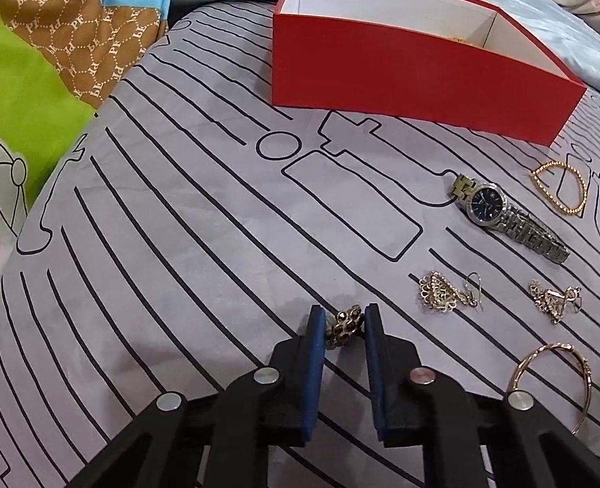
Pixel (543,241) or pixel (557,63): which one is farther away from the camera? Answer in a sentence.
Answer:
Between pixel (543,241) and pixel (557,63), the object deeper in the scene is pixel (557,63).
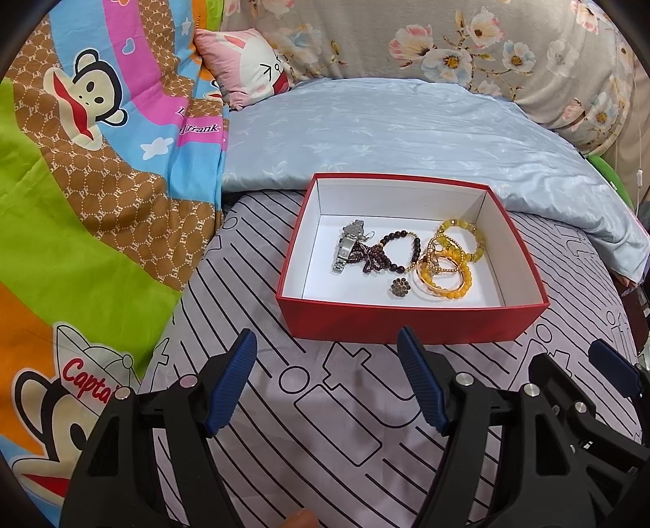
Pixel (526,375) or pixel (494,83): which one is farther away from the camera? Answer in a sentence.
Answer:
Between pixel (526,375) and pixel (494,83), the object deeper in the scene is pixel (494,83).
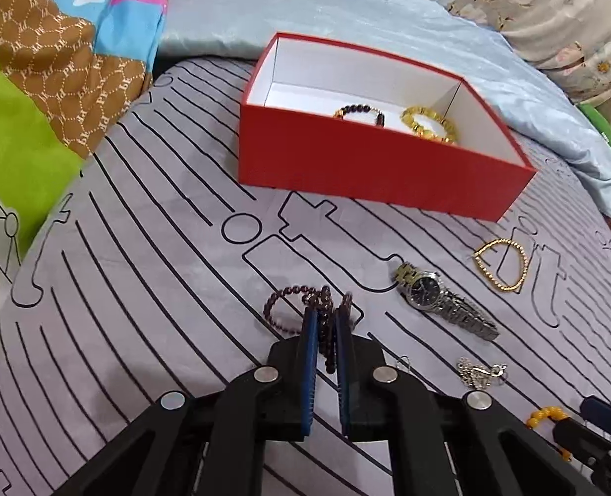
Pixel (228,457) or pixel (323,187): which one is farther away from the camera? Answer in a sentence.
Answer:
Between pixel (228,457) and pixel (323,187), the object deeper in the scene is pixel (323,187).
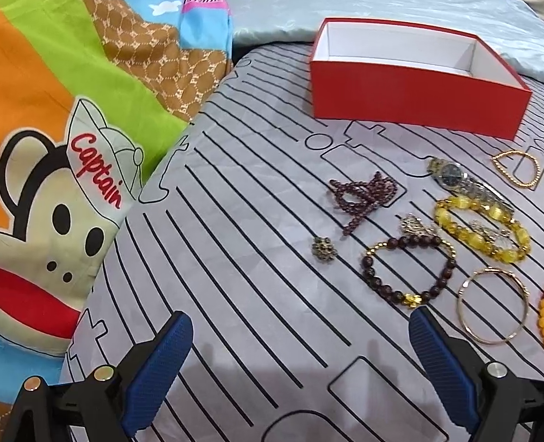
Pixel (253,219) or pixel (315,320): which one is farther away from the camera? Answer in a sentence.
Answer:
Between pixel (253,219) and pixel (315,320), the object deeper in the scene is pixel (253,219).
